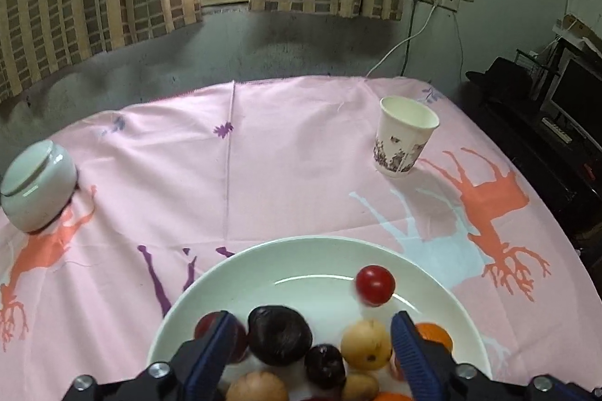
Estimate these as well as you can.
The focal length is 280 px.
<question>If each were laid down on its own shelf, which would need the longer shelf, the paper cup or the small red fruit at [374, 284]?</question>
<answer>the paper cup</answer>
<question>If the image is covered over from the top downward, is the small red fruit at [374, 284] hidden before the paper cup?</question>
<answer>no</answer>
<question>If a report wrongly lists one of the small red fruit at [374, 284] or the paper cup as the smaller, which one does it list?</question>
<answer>the paper cup</answer>
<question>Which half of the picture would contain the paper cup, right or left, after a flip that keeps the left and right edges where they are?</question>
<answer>right</answer>
